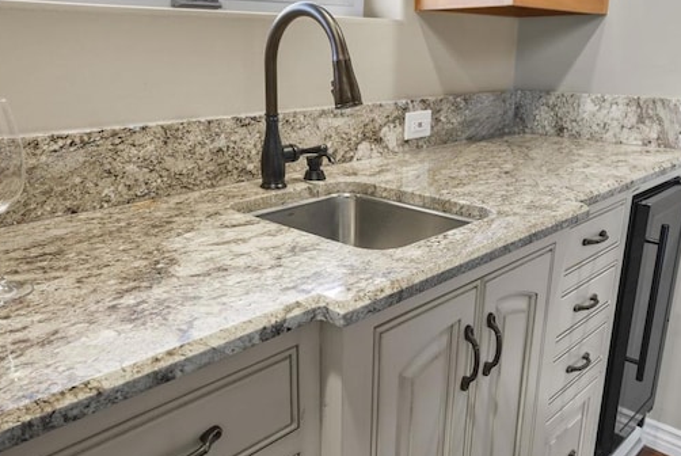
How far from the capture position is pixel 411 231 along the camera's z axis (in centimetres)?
125

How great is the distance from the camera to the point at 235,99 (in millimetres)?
1294

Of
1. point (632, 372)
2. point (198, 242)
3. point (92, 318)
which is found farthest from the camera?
point (632, 372)

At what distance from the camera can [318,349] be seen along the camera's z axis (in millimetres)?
755

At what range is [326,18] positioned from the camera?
1045 millimetres

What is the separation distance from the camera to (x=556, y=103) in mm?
2022

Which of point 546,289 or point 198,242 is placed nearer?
point 198,242

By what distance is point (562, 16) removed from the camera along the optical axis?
1951 millimetres

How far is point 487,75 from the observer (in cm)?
202

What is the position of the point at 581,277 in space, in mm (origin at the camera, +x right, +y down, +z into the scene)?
(536, 111, 1293)

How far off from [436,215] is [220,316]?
0.65m

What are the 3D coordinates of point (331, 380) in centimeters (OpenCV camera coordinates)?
(-1, 20, 76)

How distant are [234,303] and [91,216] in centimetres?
51

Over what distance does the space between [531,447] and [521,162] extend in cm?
73

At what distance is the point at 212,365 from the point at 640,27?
5.70ft

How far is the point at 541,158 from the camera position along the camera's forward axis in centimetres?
164

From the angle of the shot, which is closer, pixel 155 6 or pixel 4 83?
pixel 4 83

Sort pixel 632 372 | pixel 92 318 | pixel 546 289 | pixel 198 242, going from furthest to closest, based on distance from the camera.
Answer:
pixel 632 372 > pixel 546 289 > pixel 198 242 > pixel 92 318

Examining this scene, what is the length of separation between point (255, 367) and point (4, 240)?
1.73 ft

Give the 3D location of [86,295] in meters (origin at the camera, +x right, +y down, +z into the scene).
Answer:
(-0.32, 0.08, 0.71)

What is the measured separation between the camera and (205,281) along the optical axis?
0.76 meters

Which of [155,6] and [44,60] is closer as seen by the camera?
[44,60]

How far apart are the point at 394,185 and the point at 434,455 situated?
23.1 inches
